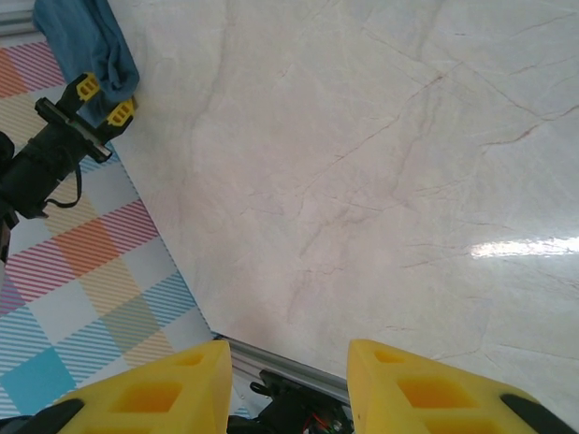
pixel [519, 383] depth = 25.9 centimetres
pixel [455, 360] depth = 29.4 centimetres
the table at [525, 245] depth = 21.4 centimetres
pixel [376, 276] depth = 31.7 centimetres
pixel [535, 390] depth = 25.2 centimetres
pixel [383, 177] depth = 26.5 centimetres
